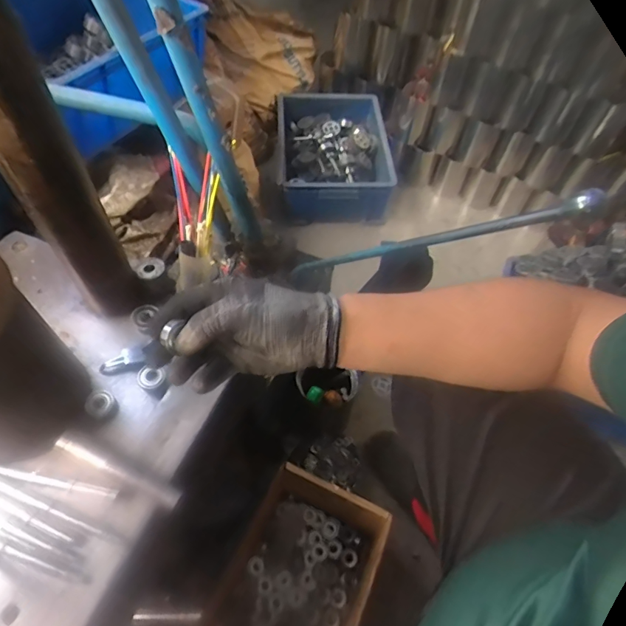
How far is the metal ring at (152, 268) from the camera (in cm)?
56.2
